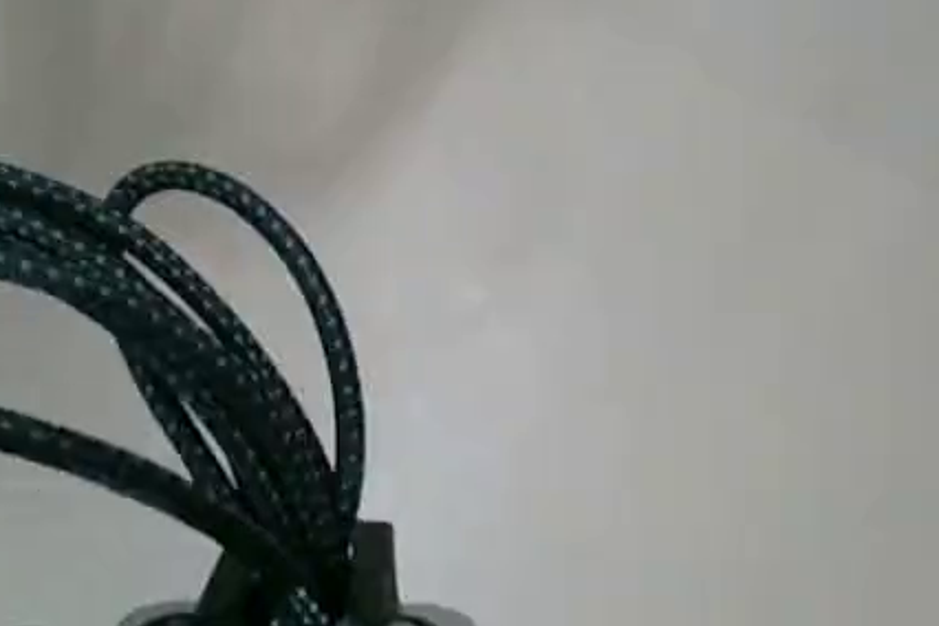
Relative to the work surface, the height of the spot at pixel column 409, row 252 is zero millimetres.
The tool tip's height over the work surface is one hundred ninety-eight millimetres.
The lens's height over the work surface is three hundred twenty-eight millimetres.
